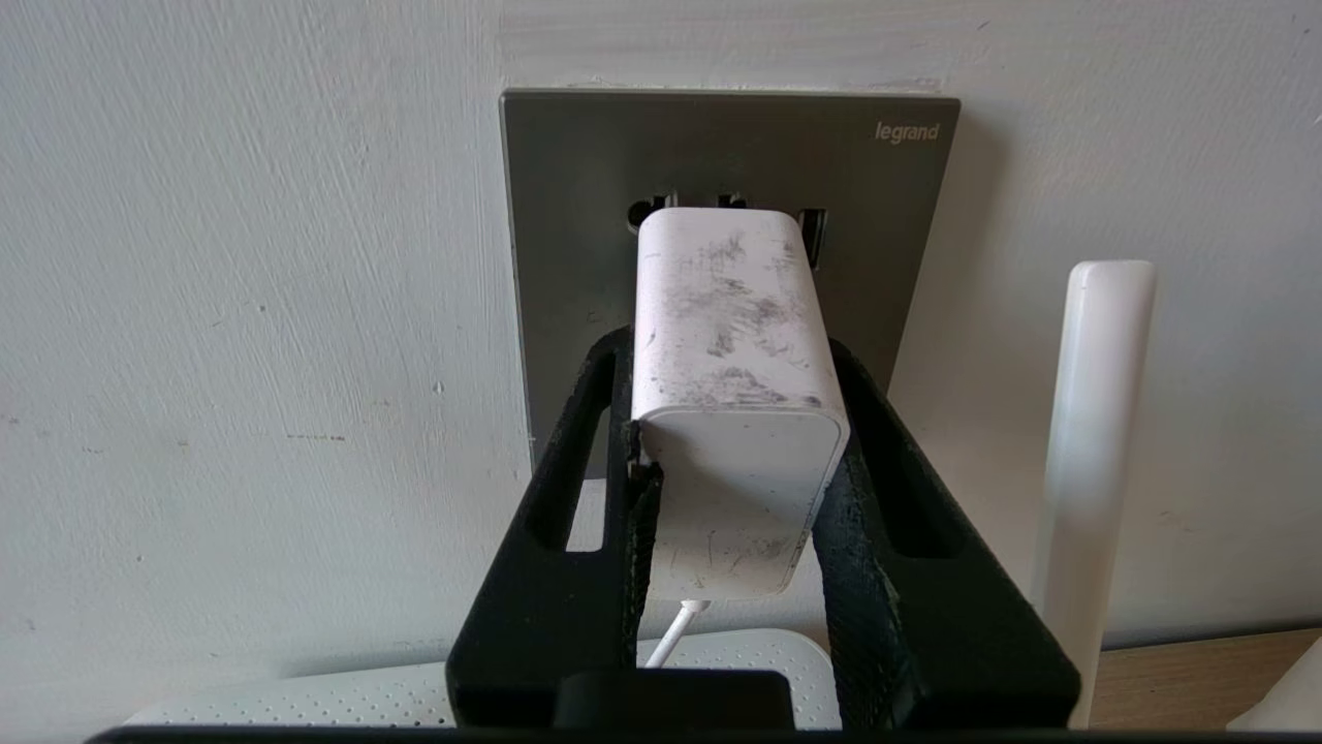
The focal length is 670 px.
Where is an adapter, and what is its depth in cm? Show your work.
Position in the image: (729, 385)
Endpoints: (631, 416), (838, 381)
Size in pixels = √((838 − 631)² + (416 − 381)²) = 210 px
Physical size ≈ 3.0 cm
Depth = focal length × physical size ÷ size in pixels = 670 × 3.0 ÷ 210 = 9.6 cm
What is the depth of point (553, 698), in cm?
6.5
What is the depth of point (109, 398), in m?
0.153
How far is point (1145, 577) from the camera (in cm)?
23.9
